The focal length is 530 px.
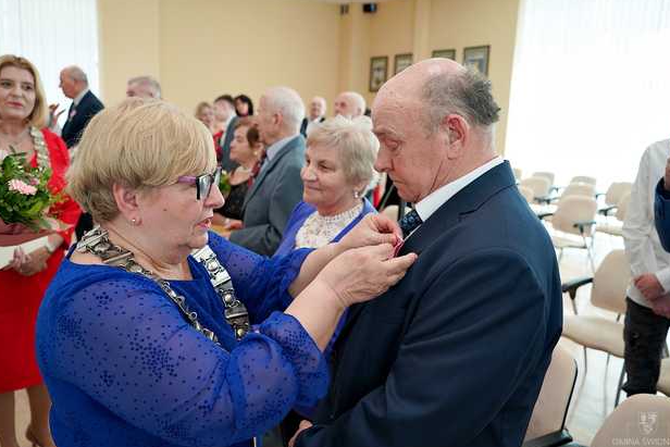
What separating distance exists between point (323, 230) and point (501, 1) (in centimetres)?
785

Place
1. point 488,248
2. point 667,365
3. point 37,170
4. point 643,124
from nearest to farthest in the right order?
point 488,248 < point 37,170 < point 667,365 < point 643,124

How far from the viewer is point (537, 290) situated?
3.39 feet

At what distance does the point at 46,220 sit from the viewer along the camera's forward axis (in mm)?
2039

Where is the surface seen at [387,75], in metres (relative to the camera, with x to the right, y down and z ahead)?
(1.06, -2.97, 10.69)

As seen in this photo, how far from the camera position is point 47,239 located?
2.44 metres

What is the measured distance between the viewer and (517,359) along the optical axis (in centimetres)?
105

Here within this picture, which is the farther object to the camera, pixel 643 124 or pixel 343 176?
pixel 643 124

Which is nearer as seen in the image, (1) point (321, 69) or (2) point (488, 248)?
(2) point (488, 248)

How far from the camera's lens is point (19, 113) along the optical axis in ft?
8.20

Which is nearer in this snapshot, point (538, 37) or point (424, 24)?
point (538, 37)

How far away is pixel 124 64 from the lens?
845 centimetres

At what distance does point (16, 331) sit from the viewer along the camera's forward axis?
2305 millimetres

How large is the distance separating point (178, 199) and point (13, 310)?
66.3 inches

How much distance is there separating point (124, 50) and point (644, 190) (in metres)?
8.02

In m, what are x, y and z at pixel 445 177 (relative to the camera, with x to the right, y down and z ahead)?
(0.26, -0.11, 1.23)

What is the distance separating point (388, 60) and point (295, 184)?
8583mm

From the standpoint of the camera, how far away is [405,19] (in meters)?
10.3

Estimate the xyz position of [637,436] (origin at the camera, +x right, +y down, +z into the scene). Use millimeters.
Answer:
(833, 586, 1459)

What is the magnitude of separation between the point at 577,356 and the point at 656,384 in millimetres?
1550

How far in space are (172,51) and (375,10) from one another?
166 inches

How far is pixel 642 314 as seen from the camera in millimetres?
2492

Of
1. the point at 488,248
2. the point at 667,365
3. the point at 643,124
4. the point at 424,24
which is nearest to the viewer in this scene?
the point at 488,248
